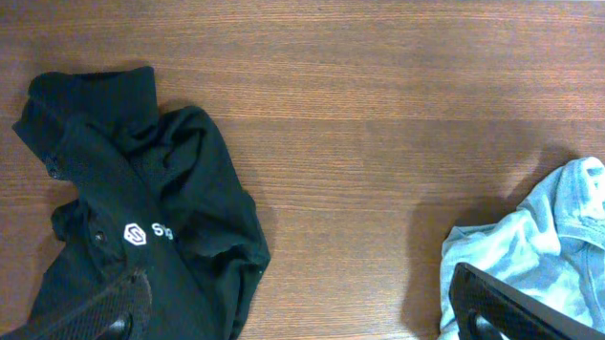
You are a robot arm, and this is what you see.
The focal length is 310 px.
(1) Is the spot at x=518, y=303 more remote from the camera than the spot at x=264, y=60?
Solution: no
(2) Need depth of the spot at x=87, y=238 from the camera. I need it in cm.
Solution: 31 cm
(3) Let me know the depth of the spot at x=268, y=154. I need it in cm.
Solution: 35 cm
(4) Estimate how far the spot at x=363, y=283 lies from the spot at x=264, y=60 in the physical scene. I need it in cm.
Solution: 28 cm
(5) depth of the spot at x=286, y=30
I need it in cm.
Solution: 37 cm
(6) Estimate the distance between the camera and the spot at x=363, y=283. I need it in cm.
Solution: 34 cm
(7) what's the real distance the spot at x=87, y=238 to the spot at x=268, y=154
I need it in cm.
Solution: 20 cm
